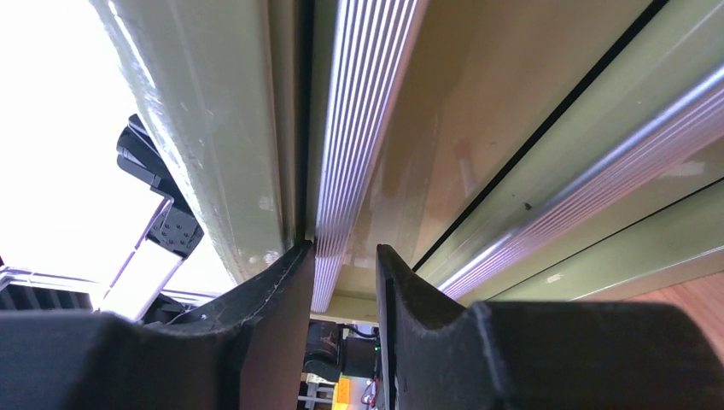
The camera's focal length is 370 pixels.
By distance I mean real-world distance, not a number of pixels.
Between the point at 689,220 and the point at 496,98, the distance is 9.4 cm.
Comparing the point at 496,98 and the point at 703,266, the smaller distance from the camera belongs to the point at 496,98.
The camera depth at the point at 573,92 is 10.6 cm.
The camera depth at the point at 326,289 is 19.3 cm.
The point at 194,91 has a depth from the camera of 8.3 cm.
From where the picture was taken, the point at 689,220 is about 13.5 cm away.
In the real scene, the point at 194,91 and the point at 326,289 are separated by 13.3 cm, point to point.
